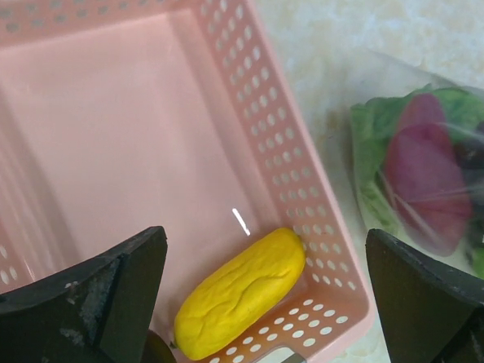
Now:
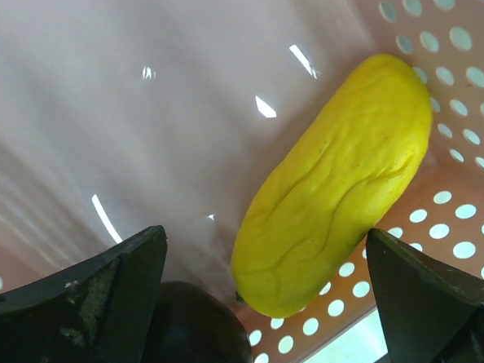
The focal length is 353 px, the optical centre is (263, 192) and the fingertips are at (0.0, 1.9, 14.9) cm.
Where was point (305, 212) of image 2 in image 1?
[231, 288]
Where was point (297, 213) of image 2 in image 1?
[227, 288]
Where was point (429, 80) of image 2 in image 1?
[307, 248]
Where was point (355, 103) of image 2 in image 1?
[267, 242]
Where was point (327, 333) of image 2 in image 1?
out of view
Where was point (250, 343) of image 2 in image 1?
out of view
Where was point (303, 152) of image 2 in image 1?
[236, 261]
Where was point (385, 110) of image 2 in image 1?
[280, 247]
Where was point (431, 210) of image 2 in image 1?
[301, 308]
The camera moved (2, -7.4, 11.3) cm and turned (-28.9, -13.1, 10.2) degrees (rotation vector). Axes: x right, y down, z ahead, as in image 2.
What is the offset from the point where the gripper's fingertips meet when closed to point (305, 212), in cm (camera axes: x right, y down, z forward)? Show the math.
Match in image 1: (231, 288)
Lens distortion: small
With the camera's turn undone = (231, 288) rotated by (28.9, 13.1, -10.2) degrees = (315, 103)
Disparity in y = 103 - 212 = -109 px
Pixels from centre = 103 - 192 = -89 px
Depth = (focal length · move down - pixels from centre · move ahead) / disparity = (353 · (-7.4) - (-89) · 11.3) / (-109) = (-2612.2 - (-1005.7)) / (-109) = -1606.5 / (-109) = 14.7 cm
Right of the camera = (x - centre x) · depth / focal length = (305 - 263) · 14.7 / 353 = 1.7 cm
Down from the camera = (y - centre y) · depth / focal length = (212 - 192) · 14.7 / 353 = 0.8 cm
Offset = (right, down, depth) - fingertips = (1.7, 0.8, 14.7) - (0.0, 1.9, 14.9) = (1.7, -1.1, -0.2) cm
Between the fingers? maybe
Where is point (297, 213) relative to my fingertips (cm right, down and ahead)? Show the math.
Match in image 1: (227, 288)
Lens distortion: small
With the camera's turn undone = (227, 288) rotated by (28.9, 13.1, -10.2) degrees = (311, 104)
Disparity in y = 104 - 213 = -109 px
Pixels from centre = 104 - 192 = -88 px
Depth = (focal length · move down - pixels from centre · move ahead) / disparity = (353 · (-7.4) - (-88) · 11.3) / (-109) = (-2612.2 - (-994.4)) / (-109) = -1617.8 / (-109) = 14.8 cm
Right of the camera = (x - centre x) · depth / focal length = (297 - 263) · 14.8 / 353 = 1.4 cm
Down from the camera = (y - centre y) · depth / focal length = (213 - 192) · 14.8 / 353 = 0.9 cm
Offset = (right, down, depth) - fingertips = (1.4, 0.9, 14.8) - (0.0, 1.9, 14.9) = (1.4, -1.0, -0.1) cm
Between the fingers? maybe
